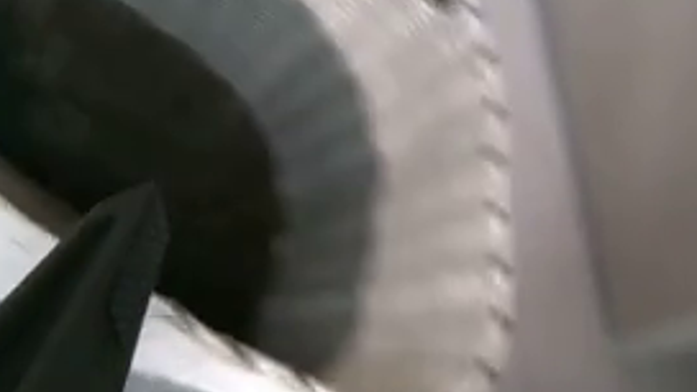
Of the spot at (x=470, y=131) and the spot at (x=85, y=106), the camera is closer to the spot at (x=470, y=131).
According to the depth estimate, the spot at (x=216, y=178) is 775 mm from the camera.
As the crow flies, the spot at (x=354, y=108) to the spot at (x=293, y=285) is 158 mm.
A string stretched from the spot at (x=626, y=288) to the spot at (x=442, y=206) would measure 618 mm.
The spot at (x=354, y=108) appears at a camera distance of 648 mm.
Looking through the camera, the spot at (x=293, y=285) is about 697 mm away.
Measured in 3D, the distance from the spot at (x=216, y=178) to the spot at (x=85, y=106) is 134 mm.
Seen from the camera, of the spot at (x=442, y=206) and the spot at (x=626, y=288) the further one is the spot at (x=626, y=288).
